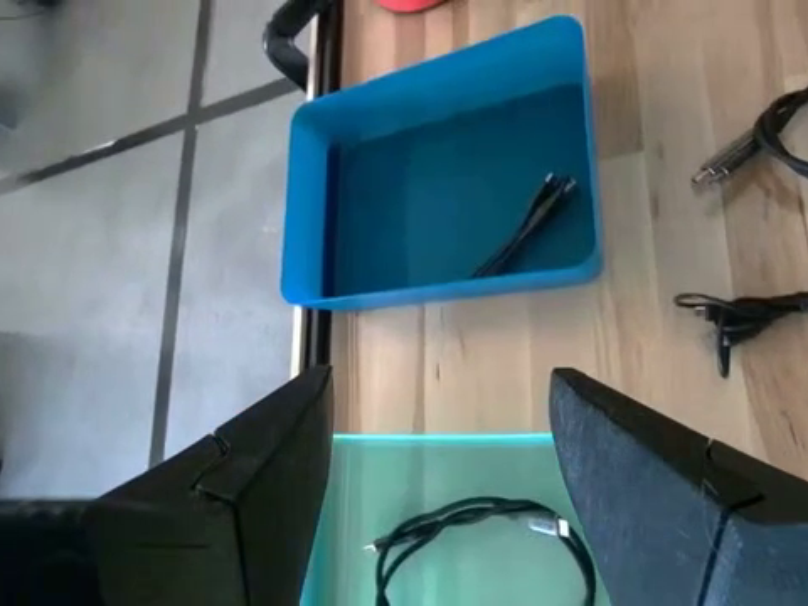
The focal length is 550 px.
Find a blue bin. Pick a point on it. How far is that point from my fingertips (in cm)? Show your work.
Where the fingertips would meet: at (448, 404), depth ≈ 11.0 cm
Blue bin: at (430, 148), depth ≈ 49.2 cm
Ahead = object depth − fingertip depth = 49.2 − 11.0 = 38.2 cm
Right of the fingertips ≈ 1.9 cm
Down from the fingertips ≈ -16.3 cm
Straight-line distance = √(ahead² + right² + down²) = √(38.2² + 1.9² + (-16.3)²) = 41.6 cm
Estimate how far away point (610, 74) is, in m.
0.42
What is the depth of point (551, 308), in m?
0.41
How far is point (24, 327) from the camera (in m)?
2.54
